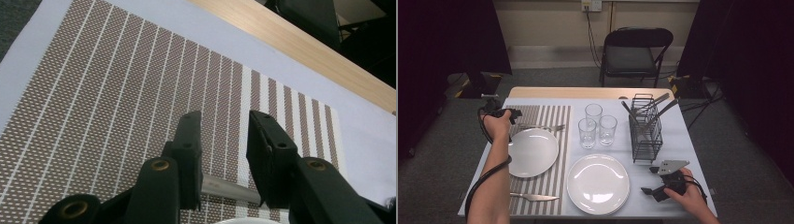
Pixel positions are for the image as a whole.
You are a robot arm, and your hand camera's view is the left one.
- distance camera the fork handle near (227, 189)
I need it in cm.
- Approximately 16.9 cm
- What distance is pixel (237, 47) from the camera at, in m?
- Approximately 0.234 m
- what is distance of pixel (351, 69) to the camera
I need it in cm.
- Approximately 38.6 cm
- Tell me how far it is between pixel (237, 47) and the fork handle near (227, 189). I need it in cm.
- Approximately 14.4 cm
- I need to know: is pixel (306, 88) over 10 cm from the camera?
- Yes
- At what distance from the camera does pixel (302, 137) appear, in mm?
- Approximately 231 mm
